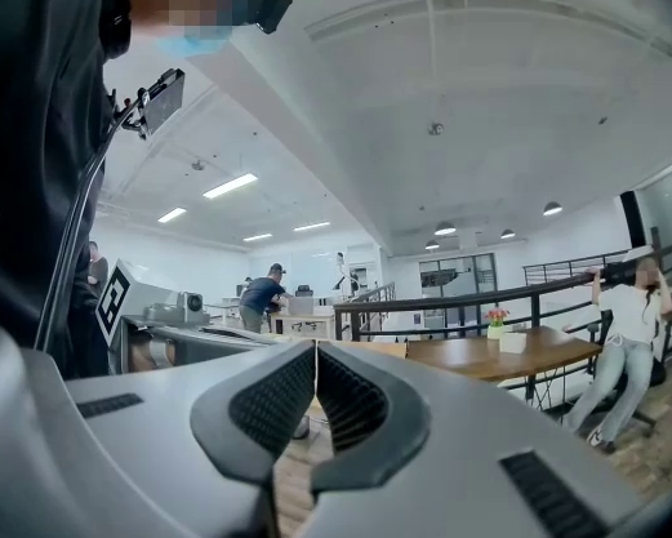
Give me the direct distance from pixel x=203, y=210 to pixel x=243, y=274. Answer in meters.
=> approx 3.500 meters
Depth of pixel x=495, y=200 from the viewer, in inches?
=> 221.3 inches or so.
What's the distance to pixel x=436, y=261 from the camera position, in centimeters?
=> Around 848.1 centimeters.
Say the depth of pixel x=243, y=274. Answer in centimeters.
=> Pixel x=243, y=274 sits about 797.4 centimeters away.
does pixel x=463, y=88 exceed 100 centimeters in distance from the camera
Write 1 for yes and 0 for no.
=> 1
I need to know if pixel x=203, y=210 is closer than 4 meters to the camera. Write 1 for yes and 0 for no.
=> 0
